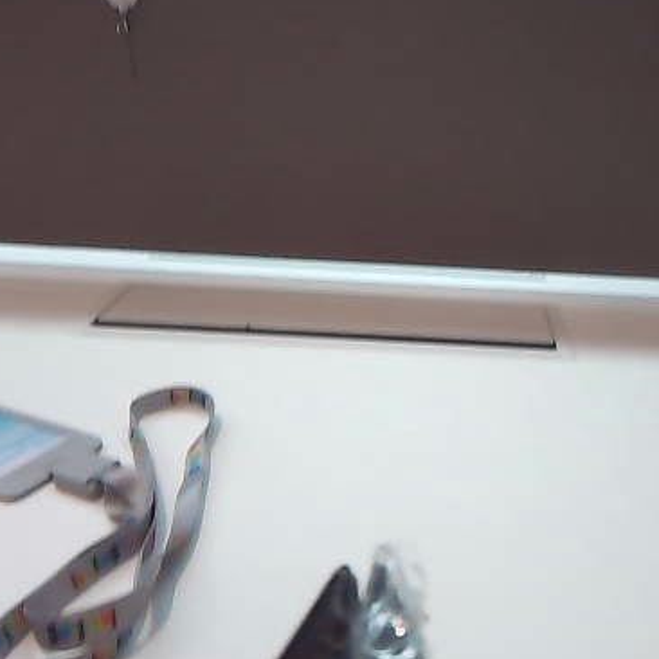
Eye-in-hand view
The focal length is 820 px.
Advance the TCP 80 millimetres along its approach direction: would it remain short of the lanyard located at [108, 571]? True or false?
True.
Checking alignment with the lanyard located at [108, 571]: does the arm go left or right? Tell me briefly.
Left for the lanyard located at [108, 571].
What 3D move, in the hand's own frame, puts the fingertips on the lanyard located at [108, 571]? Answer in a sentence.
Shift 149 millimetres to the left, 238 millimetres down and 183 millimetres forward.
